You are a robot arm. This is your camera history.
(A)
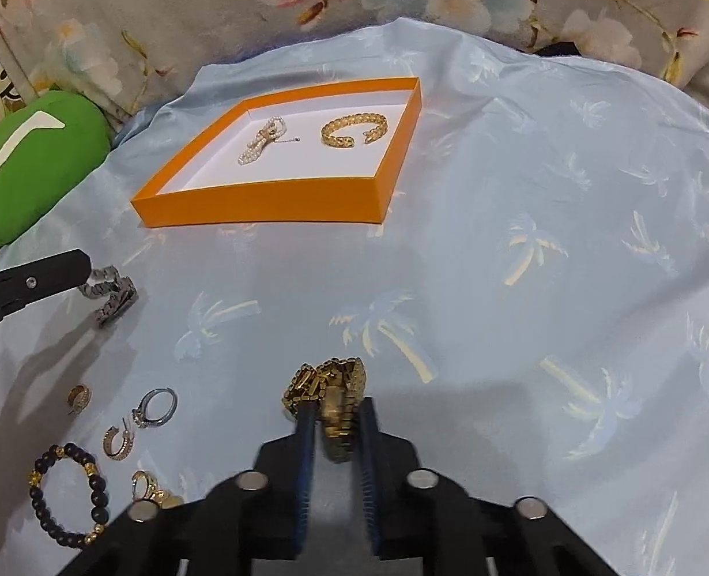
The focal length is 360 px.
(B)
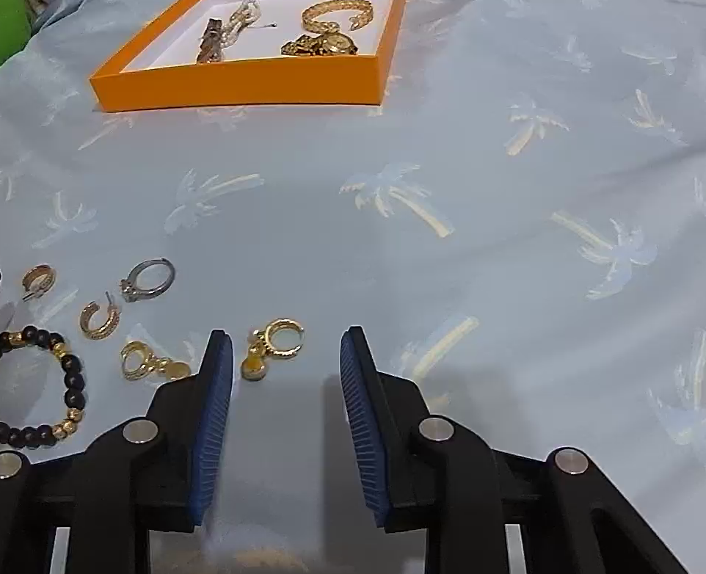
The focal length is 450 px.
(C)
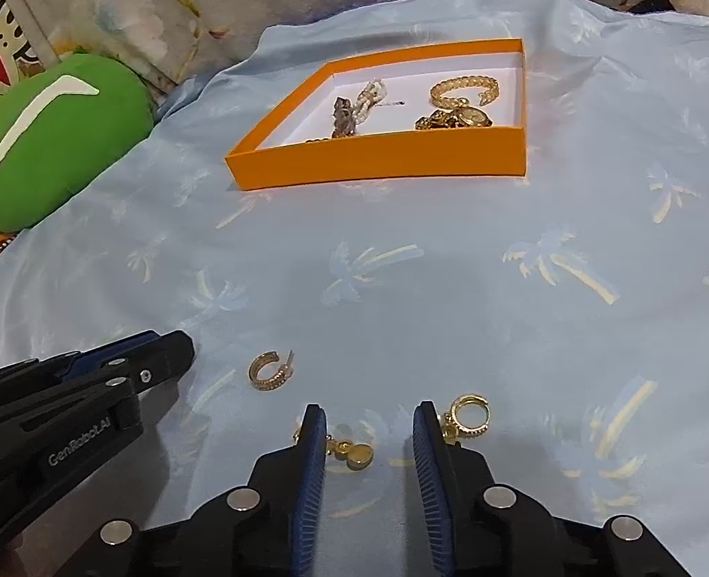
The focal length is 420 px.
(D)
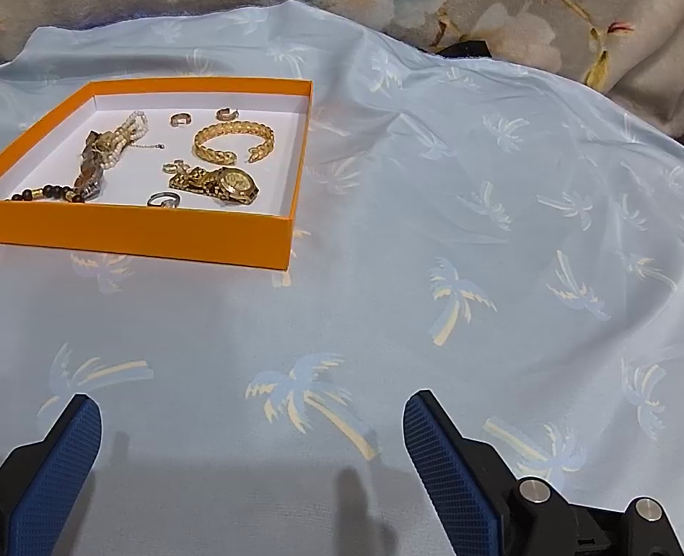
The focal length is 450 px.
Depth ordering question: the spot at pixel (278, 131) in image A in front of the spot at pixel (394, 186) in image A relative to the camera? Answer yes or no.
no
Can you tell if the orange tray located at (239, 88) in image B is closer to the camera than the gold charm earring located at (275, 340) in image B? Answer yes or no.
no
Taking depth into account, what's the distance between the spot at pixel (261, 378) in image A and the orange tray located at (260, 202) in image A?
roughly 11.8 cm
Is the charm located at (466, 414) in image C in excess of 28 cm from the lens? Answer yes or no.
no
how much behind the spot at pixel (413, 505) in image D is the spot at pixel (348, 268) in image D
The spot at pixel (348, 268) in image D sits 8.8 cm further back.
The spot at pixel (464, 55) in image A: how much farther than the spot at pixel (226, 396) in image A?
Around 16.7 cm, I think.
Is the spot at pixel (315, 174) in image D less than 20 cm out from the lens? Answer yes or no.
no
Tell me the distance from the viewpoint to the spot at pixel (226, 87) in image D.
The spot at pixel (226, 87) in image D sits about 34.5 cm away.
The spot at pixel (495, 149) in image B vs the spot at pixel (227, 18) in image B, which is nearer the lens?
The spot at pixel (495, 149) in image B, I think.
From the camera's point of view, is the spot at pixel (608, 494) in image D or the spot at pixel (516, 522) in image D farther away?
The spot at pixel (608, 494) in image D lies farther out.
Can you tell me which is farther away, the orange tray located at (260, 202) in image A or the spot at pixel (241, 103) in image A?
The spot at pixel (241, 103) in image A is farther.
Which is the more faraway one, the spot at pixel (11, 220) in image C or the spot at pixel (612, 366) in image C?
The spot at pixel (11, 220) in image C is deeper.
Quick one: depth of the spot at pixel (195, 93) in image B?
Approximately 25.4 cm.
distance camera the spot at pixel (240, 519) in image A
5.9 cm or so.
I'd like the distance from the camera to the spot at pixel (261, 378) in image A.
The spot at pixel (261, 378) in image A sits about 14.7 cm away.
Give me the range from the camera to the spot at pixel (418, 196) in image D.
Around 28.3 cm.
